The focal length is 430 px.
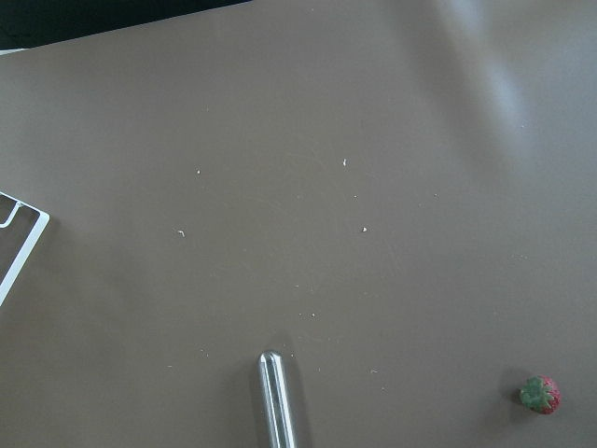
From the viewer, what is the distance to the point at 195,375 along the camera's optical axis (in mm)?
395

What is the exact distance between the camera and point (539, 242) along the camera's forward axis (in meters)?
0.429

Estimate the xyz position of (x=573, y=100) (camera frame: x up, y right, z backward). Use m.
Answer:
(0.135, 0.292, -0.461)

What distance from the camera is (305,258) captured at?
42.0cm

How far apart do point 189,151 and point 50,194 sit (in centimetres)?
14.1

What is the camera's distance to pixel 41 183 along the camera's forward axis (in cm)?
42.6

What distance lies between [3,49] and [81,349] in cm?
37.7

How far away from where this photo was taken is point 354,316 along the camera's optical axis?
0.410m

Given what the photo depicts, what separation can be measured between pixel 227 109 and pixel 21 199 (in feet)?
0.719

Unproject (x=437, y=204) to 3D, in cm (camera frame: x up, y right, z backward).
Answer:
(2.2, 13.9, -43.4)

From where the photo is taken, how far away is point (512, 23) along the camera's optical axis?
477mm

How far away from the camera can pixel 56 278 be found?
409 mm

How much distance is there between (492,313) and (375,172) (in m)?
0.177

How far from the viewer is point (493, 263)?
424mm

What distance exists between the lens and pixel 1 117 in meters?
0.439

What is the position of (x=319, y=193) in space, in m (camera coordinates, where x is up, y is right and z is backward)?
(0.033, 0.020, -0.433)

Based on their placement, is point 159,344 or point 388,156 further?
point 388,156

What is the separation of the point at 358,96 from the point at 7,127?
1.178ft

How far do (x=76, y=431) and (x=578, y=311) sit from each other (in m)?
0.479

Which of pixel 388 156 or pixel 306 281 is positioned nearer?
pixel 306 281
